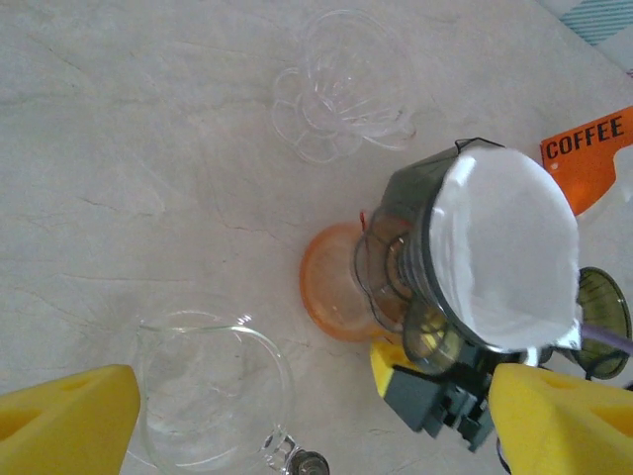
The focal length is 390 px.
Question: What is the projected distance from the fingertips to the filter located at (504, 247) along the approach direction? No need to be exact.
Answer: 4 inches

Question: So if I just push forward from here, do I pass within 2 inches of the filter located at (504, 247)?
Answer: no

